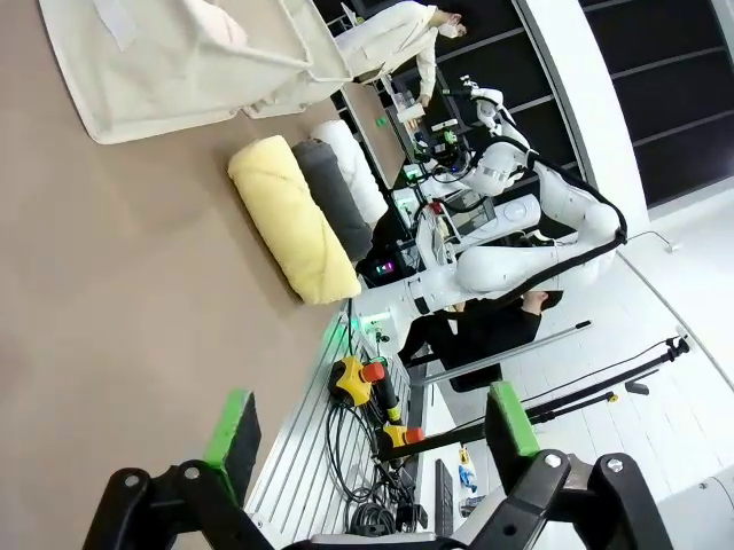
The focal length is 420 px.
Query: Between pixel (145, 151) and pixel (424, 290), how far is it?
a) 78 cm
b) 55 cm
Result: a
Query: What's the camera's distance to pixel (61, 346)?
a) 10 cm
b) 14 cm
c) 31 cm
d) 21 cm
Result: d
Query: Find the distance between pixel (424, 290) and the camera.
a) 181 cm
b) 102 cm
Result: b
